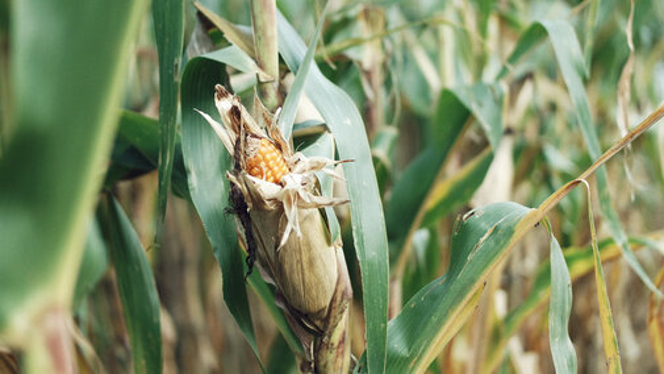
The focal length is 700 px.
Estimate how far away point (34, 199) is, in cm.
32.6
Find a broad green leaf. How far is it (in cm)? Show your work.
Pixel: (213, 181)
Edges: (192, 59), (258, 357)
Apparent size = sqrt((258 - 192)^2 + (357 - 59)^2) = 305 px
True size: about 24.0 cm
Depth = focal length * true size / apparent size = 700 * 24.0 / 305 = 55.1 cm
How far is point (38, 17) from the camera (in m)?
0.319
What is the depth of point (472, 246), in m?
0.541
